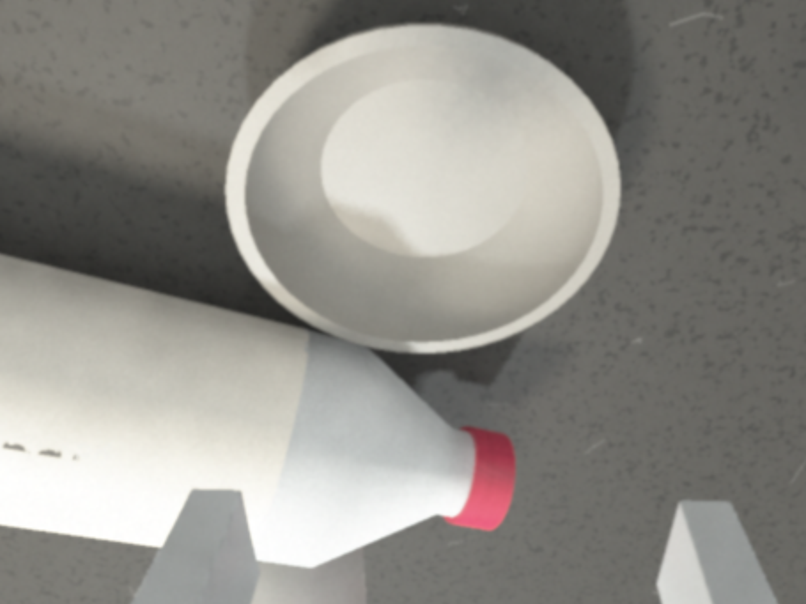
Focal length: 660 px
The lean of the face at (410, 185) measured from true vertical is 90 deg.
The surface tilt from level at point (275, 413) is 65 deg.
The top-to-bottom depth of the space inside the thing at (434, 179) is 19 mm.
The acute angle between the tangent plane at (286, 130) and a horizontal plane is 48 deg.
